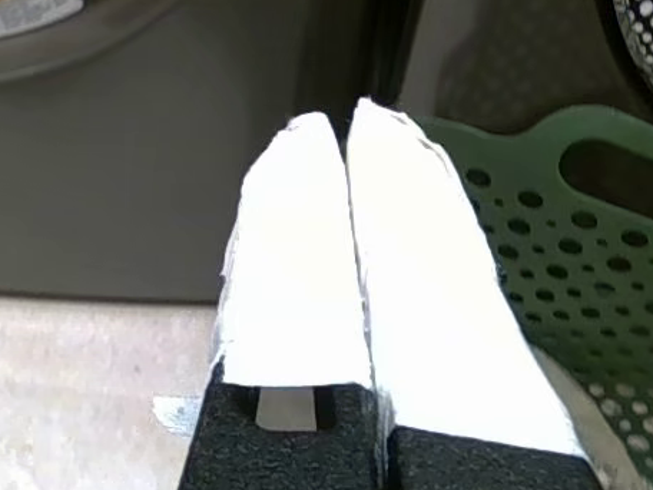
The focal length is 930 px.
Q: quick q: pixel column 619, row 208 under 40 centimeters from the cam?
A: Nope.
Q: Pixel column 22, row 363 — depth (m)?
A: ~0.862 meters.
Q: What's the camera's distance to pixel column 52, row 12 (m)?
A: ~0.643 meters.
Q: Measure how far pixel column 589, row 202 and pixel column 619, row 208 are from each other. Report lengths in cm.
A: ~2.0 centimeters.
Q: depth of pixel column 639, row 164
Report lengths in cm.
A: ~63.7 centimeters.
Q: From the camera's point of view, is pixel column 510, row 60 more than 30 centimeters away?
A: Yep.
